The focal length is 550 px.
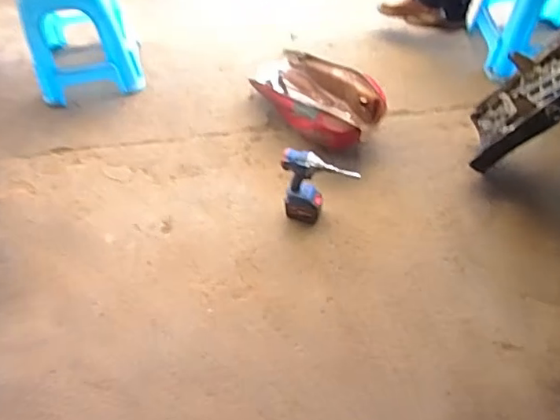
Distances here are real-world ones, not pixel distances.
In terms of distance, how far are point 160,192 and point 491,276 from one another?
1.145m

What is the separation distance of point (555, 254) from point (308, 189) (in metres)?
0.816

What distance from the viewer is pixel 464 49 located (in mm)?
2251

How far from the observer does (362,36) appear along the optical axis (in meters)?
2.307

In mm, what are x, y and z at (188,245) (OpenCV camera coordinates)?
(-297, 114, 1771)

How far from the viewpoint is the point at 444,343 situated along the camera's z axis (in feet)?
5.266

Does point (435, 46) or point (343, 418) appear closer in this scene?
point (343, 418)

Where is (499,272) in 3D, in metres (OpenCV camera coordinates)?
(0.705, 0.201, 1.747)

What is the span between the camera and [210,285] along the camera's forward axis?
1.691 metres

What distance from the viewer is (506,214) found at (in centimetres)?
181.8

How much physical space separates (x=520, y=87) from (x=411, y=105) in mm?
593

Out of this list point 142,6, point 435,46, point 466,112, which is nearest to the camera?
point 466,112

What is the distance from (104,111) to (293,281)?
3.548ft

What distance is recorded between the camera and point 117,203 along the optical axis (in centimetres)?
188.4

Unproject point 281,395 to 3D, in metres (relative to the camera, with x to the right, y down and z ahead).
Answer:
(0.003, 0.513, 1.509)

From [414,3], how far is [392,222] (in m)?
0.923

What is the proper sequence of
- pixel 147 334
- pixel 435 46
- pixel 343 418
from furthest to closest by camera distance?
pixel 435 46, pixel 147 334, pixel 343 418

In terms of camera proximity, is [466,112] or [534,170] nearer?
[534,170]

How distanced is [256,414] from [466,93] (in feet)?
5.084

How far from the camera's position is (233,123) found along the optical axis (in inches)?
83.22

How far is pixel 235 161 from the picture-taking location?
78.49 inches

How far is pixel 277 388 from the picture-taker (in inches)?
59.76

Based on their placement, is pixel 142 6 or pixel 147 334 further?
pixel 142 6
